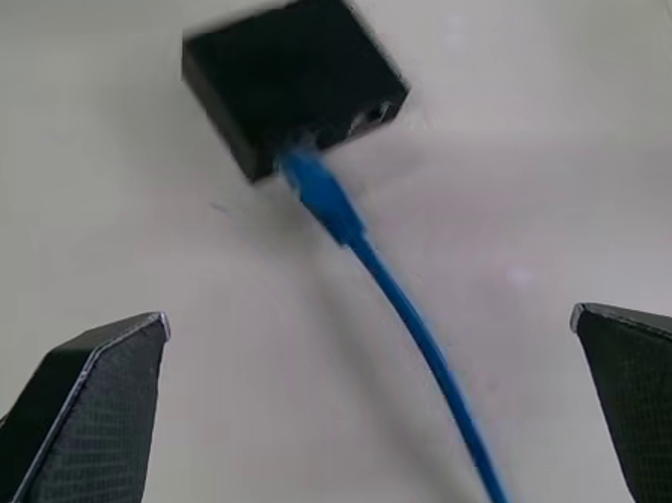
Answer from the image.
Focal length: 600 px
Can you tell whether the small black box at <282, 76> is broader than 3 inches?
Options: No | Yes
-> No
Please report the distance between the lens and the small black box at <282, 76>.
Options: 12.0 inches | 7.2 inches
-> 7.2 inches
